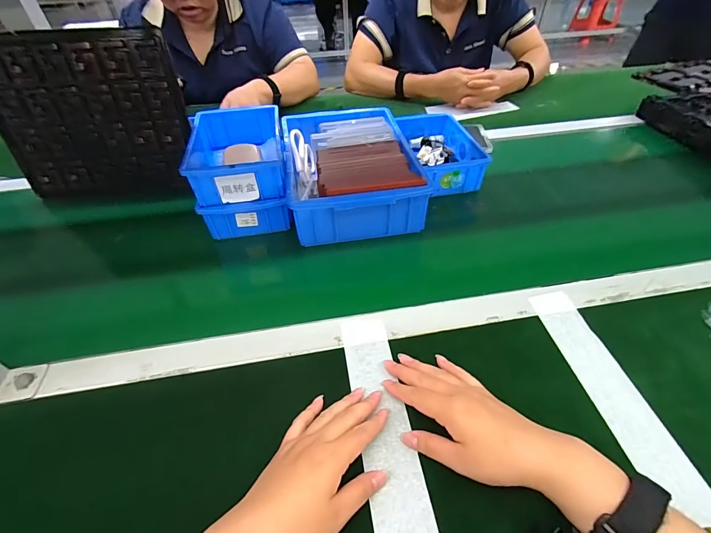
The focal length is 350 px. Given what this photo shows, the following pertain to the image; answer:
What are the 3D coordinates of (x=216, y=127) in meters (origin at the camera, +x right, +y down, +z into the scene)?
(-0.240, -0.240, 0.611)

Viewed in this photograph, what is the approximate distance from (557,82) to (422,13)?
15.71 inches

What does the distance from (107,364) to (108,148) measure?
0.399 m

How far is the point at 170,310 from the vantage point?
983mm

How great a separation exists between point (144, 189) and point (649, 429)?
31.40 inches

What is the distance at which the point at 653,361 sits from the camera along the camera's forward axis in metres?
0.389

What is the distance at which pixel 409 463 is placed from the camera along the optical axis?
1.051ft

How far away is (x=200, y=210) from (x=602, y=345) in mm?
540

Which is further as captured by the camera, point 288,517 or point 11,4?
point 11,4

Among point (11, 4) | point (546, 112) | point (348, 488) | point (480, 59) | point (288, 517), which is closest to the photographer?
point (288, 517)

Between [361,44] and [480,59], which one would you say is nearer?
[361,44]

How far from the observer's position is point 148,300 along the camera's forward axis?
94.6 cm

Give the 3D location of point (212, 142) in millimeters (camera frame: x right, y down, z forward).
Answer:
(-252, -218, 621)

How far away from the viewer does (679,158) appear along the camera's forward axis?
770 millimetres

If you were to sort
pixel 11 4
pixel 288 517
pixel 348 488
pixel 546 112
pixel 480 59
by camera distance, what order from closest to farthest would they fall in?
pixel 288 517, pixel 348 488, pixel 11 4, pixel 546 112, pixel 480 59

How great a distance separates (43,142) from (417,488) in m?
0.761

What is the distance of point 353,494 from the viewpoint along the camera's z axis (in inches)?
11.05

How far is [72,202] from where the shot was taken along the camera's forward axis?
0.664m

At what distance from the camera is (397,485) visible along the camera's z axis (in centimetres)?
30.8

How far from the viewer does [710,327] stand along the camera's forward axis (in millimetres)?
412

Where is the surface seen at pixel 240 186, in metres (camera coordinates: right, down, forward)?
(-0.162, -0.112, 0.499)

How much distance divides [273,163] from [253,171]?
2.8cm

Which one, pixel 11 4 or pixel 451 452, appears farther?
pixel 11 4
